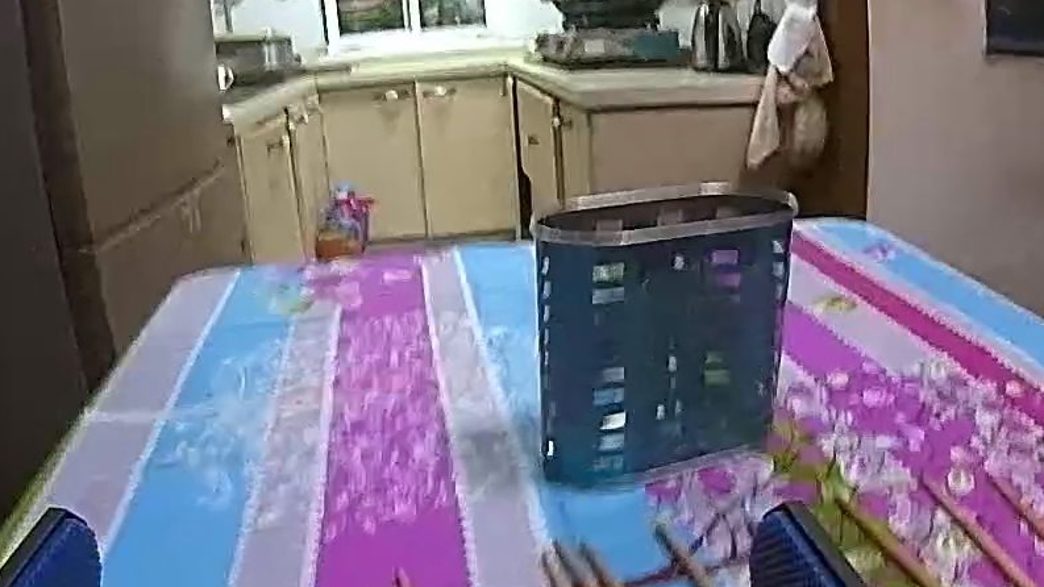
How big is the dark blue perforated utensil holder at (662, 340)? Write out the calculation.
True span ≈ 16.0 cm
Edge pixels: (663, 190), (670, 469)
Span in the image = √((670 - 663)² + (469 - 190)²) = 279 px
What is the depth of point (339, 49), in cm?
371.3
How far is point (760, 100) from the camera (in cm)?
181.1
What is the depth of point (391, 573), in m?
0.377
